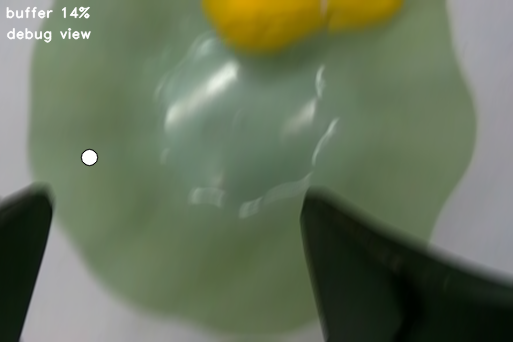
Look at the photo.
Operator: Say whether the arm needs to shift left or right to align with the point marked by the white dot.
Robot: Relative to the end effector, the point marked by the white dot falls on the left.
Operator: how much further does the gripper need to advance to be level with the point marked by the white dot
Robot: Looking down the gripper's axis, the fingertips are behind the point marked by the white dot by 81 mm.
